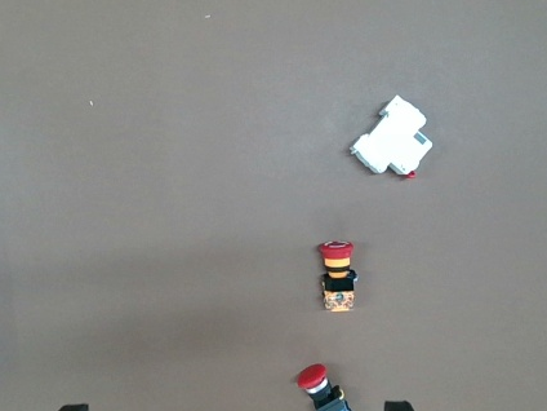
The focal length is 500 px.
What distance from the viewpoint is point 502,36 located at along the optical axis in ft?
1.870

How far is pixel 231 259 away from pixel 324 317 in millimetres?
131

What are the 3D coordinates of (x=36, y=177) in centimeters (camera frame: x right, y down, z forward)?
(-28.1, -3.3, 59.1)

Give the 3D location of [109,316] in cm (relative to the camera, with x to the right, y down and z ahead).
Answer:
(-20.0, 13.5, 60.0)

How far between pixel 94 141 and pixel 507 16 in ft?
1.614

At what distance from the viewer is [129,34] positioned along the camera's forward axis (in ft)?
1.896

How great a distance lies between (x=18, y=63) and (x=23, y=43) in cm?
2.4

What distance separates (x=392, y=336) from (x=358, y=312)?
0.171ft

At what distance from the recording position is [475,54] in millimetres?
572

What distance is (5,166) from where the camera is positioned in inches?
23.24

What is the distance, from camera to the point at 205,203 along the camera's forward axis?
58.9cm

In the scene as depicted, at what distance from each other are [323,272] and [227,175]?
0.160m

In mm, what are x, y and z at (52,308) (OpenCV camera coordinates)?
(-270, 126, 600)

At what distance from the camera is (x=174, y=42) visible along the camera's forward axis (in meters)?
0.577

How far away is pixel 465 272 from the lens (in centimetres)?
58.8

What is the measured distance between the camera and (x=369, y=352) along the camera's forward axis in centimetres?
59.6

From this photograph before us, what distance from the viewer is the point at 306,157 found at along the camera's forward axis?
0.583 meters

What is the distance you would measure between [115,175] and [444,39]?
0.408 metres
